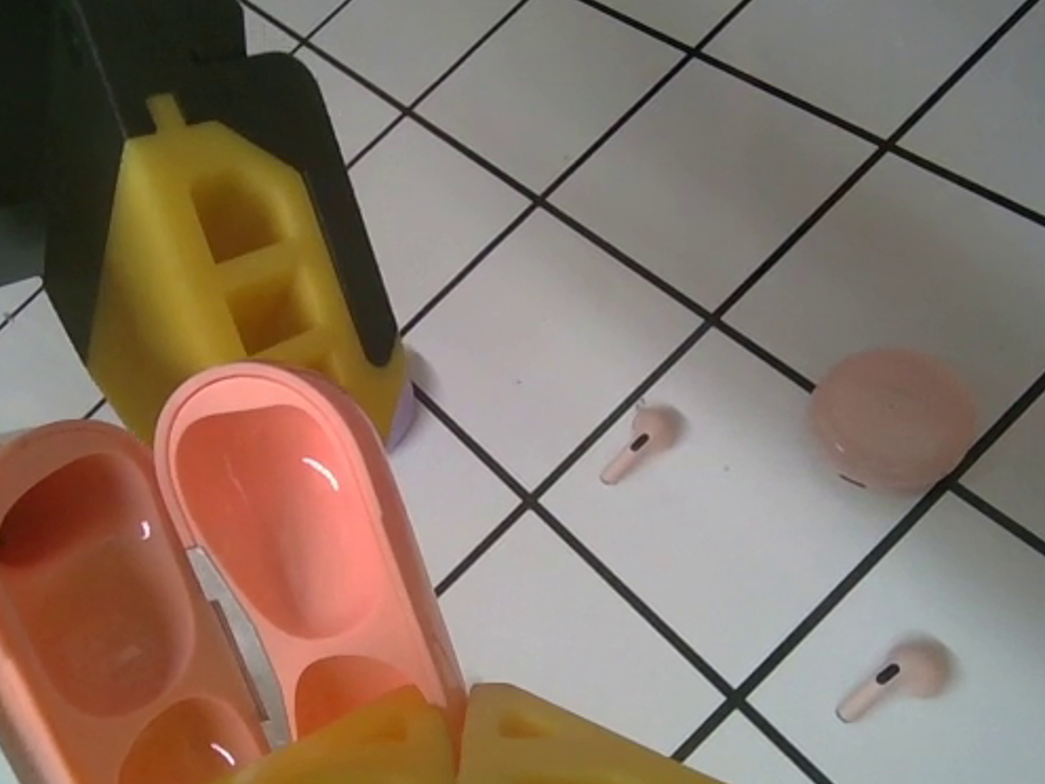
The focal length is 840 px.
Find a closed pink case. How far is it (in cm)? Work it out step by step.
Position in the image: (894, 416)
Edges: (846, 358), (940, 480)
Span in the image = √((940 - 846)² + (480 - 358)²) = 154 px
Real span ≈ 4.9 cm
Depth = focal length · real span / span in the image = 840 · 4.9 / 154 = 26.7 cm
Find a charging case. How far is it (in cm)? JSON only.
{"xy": [188, 589], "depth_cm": 9.2}
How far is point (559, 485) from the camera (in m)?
0.318
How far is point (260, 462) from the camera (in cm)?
8.5
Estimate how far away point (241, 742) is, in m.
0.094
